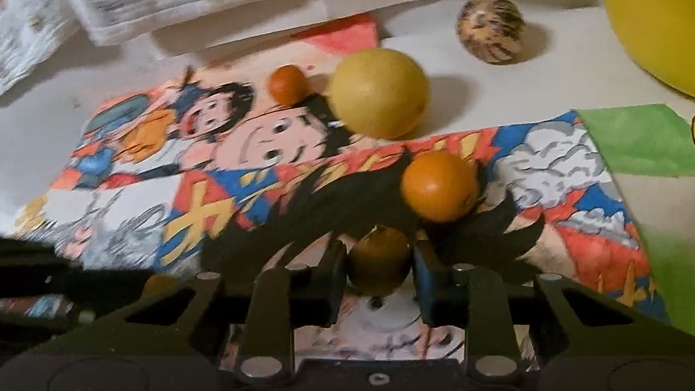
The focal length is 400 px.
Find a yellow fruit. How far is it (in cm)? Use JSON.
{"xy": [379, 89], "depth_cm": 22.2}
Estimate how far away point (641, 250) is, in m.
0.138
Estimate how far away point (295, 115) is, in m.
0.299
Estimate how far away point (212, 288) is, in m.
0.081
